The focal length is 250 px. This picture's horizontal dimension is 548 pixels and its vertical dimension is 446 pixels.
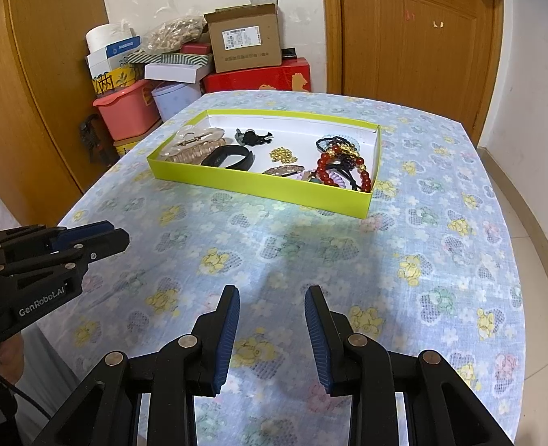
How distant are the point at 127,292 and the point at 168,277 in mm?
45

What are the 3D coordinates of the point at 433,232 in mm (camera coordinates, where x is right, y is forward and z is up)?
(158, 211, -8)

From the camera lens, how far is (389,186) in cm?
25.8

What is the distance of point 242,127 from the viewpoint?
37.8cm

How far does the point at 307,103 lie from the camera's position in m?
0.434

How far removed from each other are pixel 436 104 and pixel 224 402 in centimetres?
133.7

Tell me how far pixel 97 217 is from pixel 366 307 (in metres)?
0.332

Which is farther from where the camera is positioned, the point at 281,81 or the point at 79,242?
the point at 281,81

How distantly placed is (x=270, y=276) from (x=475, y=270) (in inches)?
7.67

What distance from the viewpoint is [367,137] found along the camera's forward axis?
31.1 cm

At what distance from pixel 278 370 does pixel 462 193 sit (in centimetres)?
28.4

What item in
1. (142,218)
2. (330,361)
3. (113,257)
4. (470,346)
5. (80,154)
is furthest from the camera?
(80,154)

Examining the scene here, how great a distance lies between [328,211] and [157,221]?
18.3 centimetres

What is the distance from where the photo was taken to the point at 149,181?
1.020 feet

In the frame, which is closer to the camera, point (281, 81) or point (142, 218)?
point (142, 218)

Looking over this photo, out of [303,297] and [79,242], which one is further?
[303,297]

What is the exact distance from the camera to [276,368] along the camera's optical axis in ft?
0.488

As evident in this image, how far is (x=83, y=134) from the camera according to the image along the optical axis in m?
0.695

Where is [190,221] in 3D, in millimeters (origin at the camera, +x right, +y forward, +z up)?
(-86, 250, 2)

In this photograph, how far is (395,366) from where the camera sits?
0.217 ft

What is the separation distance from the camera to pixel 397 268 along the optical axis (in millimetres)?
191

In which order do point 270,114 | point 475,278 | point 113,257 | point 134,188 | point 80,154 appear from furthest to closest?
point 80,154
point 270,114
point 134,188
point 113,257
point 475,278

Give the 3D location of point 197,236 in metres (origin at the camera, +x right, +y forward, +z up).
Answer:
(-0.074, 0.234, -0.013)
